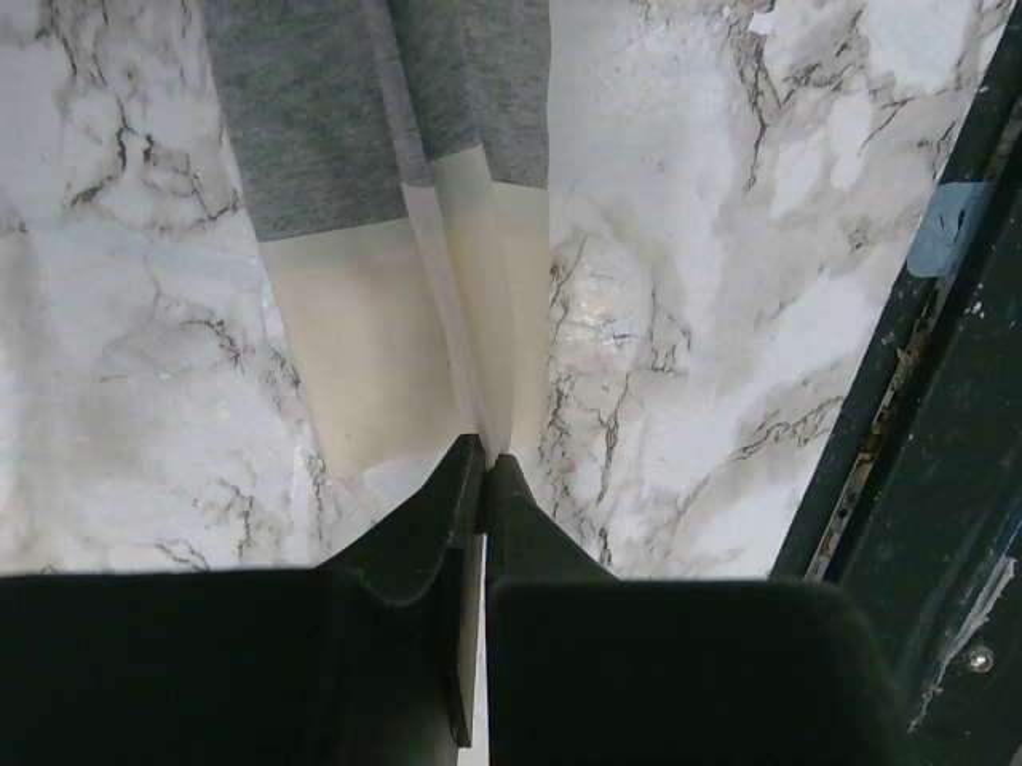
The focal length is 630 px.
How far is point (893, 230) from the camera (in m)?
0.198
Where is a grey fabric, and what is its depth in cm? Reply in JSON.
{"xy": [345, 94], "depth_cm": 16.0}
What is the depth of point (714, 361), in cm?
20.6
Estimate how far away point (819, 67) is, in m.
0.179
